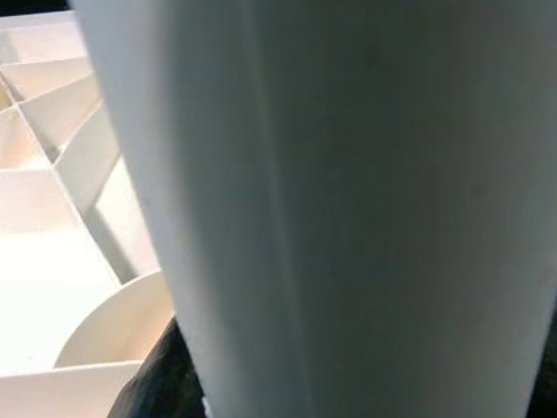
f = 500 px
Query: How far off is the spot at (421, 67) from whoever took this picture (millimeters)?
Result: 43 millimeters.
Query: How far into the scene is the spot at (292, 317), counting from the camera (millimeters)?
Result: 53 millimeters.
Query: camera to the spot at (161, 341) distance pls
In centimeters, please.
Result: 7.0 centimeters.
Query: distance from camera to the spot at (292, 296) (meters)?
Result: 0.052 meters.
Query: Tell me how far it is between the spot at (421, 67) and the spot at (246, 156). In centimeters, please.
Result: 1.8 centimeters.
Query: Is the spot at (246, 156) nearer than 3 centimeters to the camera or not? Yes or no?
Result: No.
